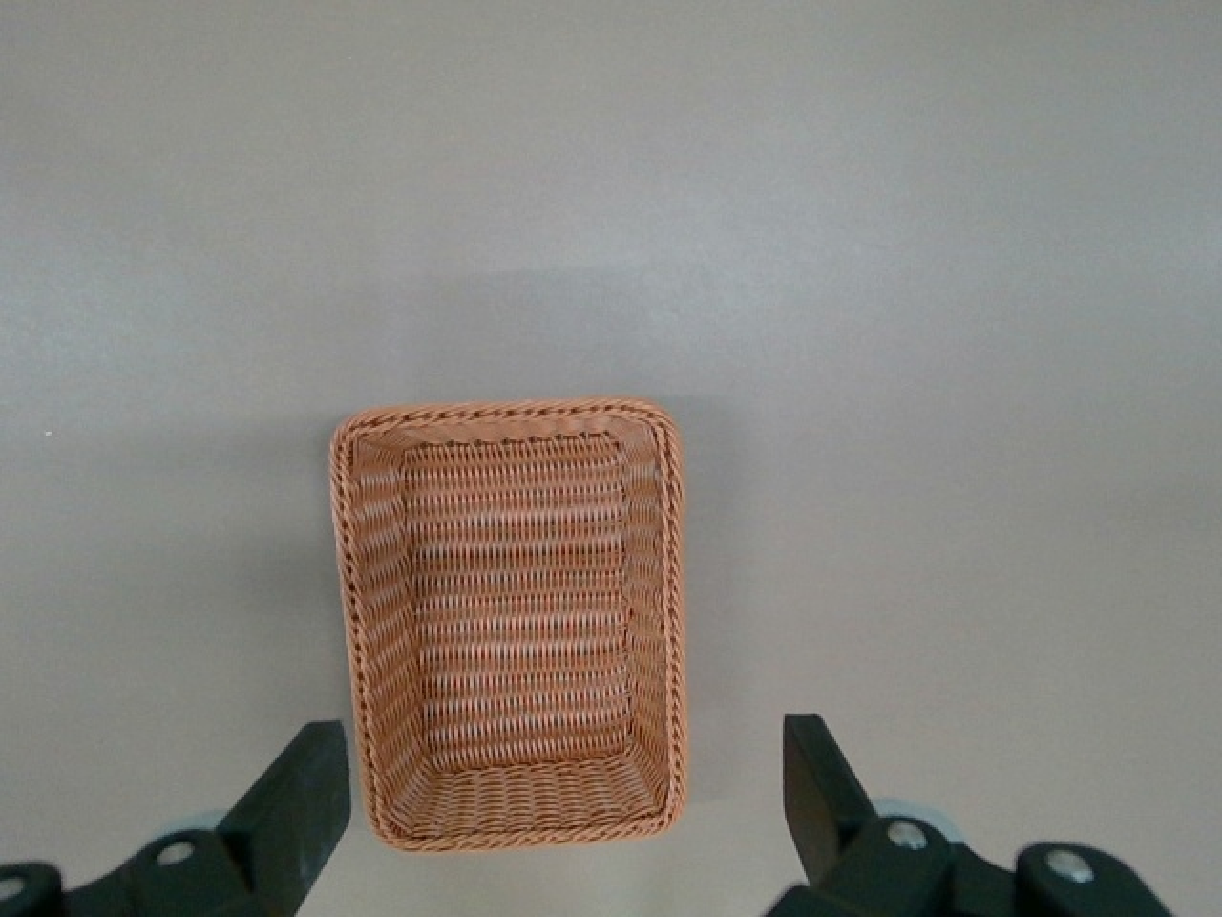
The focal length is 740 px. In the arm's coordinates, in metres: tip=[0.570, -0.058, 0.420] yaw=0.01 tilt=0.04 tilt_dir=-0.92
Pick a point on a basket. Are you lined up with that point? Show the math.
Basket: pixel (510, 533)
Going straight down, the gripper lands at: (583, 461)
Offset right in the picture ≈ -0.058 m
Offset up in the picture ≈ -0.056 m
Picture right, in the arm's axes = (cos(yaw), sin(yaw)) = (cos(0.01), sin(0.01)) = (1.000, 0.010)
Picture up, in the arm's axes = (-sin(yaw), cos(yaw)) = (-0.010, 1.000)
Move = offset right × picture right + offset up × picture up = -0.058 × (1.000, 0.010) + (-0.056) × (-0.010, 1.000) = (-0.057, -0.057) m
Goal = tip + move = (0.570, -0.058) + (-0.057, -0.057) = (0.513, -0.115) m
Length of the move = √((-0.057)² + (-0.057)²) = 0.081 m
Lined up (within 0.02 m)? 0.081 ≥ 0.02, so no
